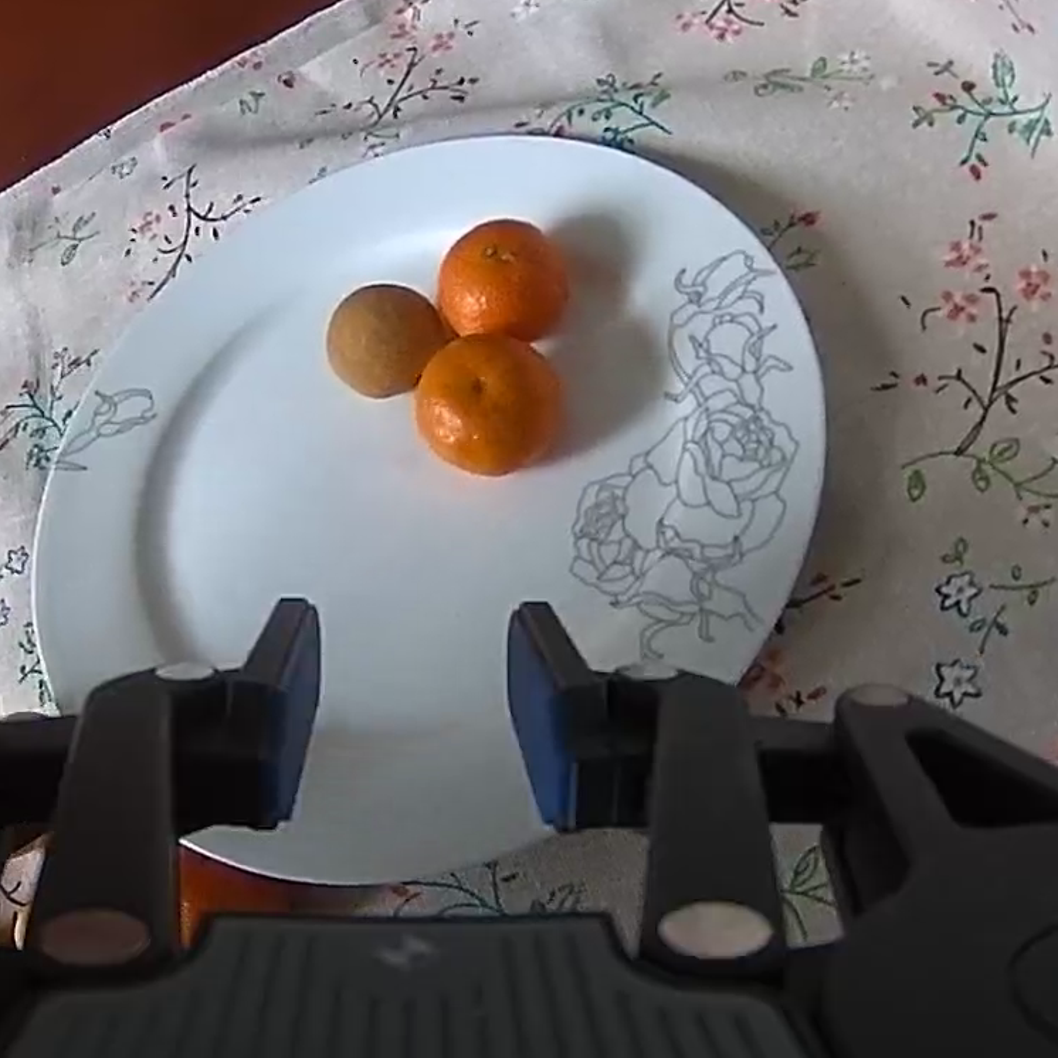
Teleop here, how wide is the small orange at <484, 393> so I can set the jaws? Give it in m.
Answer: approximately 0.033 meters
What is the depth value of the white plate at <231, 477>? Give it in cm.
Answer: approximately 27.9 centimeters
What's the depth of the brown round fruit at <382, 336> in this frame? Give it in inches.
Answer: approximately 10.3 inches
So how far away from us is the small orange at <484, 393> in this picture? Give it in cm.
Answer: approximately 23.3 centimeters
